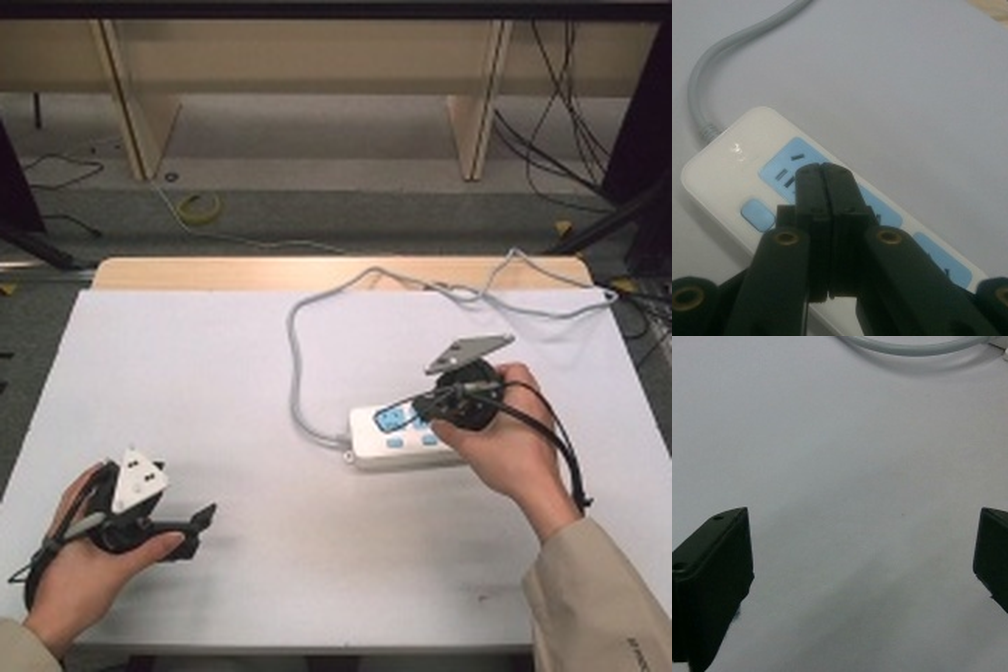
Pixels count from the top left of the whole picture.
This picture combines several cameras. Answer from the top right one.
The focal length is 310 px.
Report the depth value at the power strip near [725, 164]. Roughly is fine.
=> Estimated at 16 cm.
If you measured from the camera, would pixel [1004, 118] or pixel [677, 133] be closer?
=> Pretty sure it's pixel [677, 133].
checking depth order, the small blue button near [755, 213] or pixel [959, 67] nearer the camera?
=> Closer: the small blue button near [755, 213]
